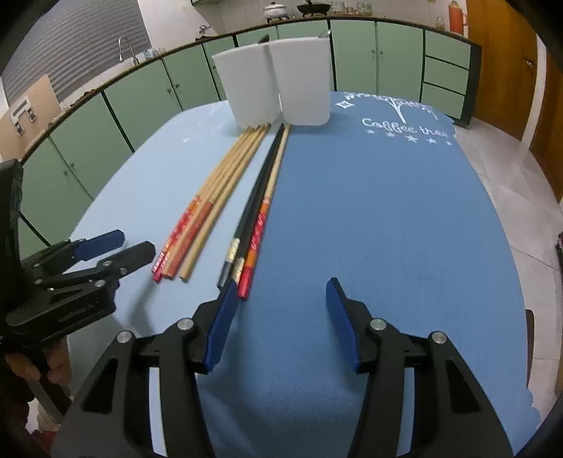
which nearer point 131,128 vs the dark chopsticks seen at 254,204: the dark chopsticks seen at 254,204
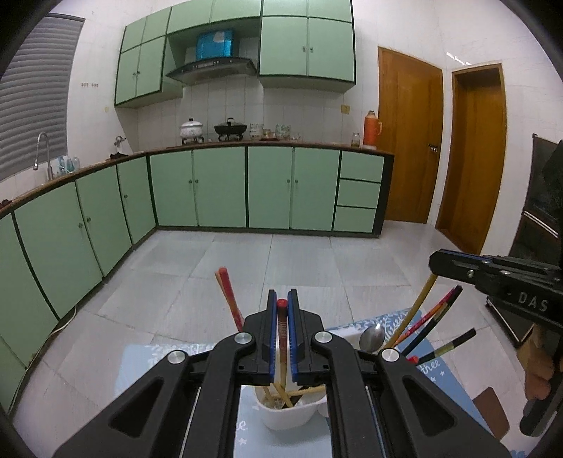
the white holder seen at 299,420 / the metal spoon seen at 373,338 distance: 131 mm
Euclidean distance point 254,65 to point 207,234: 1702 mm
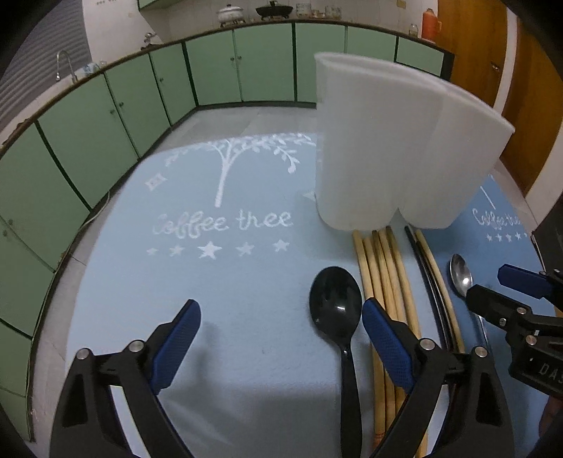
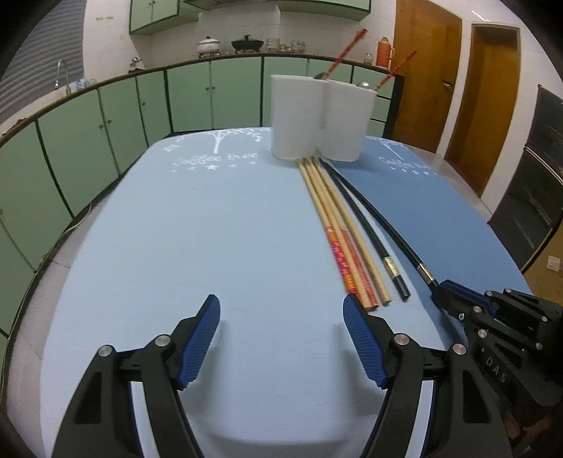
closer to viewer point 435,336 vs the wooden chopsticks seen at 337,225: point 435,336
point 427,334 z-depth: 126 mm
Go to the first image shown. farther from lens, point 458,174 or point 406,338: point 458,174
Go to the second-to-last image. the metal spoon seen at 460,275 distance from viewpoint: 131 mm
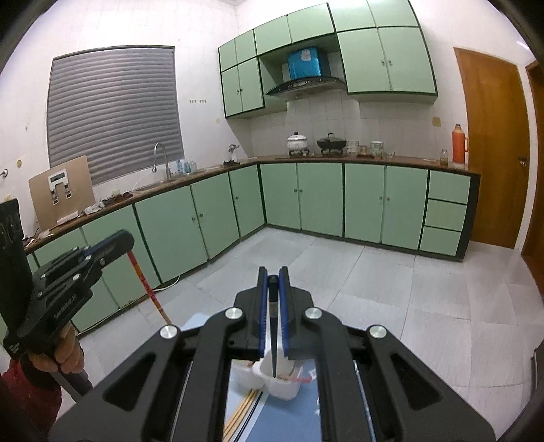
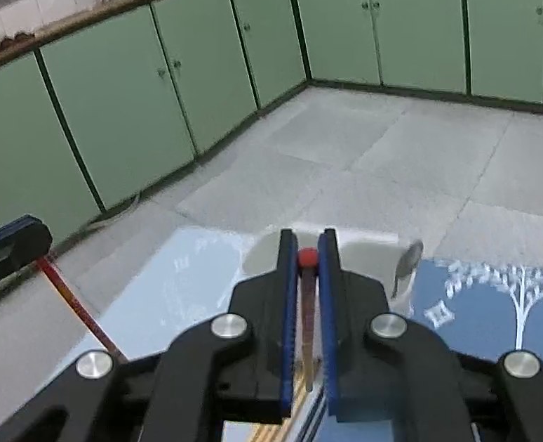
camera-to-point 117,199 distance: 1690 mm
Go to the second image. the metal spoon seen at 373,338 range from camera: 218 mm
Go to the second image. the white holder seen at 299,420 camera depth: 186 mm
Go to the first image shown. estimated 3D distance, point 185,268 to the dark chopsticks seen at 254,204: 78 mm
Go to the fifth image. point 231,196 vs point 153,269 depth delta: 549 mm
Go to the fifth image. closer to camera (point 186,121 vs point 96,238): point 96,238
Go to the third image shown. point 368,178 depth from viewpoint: 123 mm
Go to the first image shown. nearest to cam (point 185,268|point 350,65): point 185,268
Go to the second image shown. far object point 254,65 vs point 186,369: point 254,65
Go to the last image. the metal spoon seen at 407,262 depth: 352 mm
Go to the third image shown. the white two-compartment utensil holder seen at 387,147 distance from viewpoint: 101 mm
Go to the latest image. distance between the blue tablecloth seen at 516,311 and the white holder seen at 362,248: 196 mm
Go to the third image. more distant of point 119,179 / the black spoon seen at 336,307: point 119,179
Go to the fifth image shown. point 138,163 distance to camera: 1656 mm
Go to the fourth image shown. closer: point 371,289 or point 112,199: point 371,289
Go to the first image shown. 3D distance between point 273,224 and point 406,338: 129 mm
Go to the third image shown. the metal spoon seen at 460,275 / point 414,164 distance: 100 mm
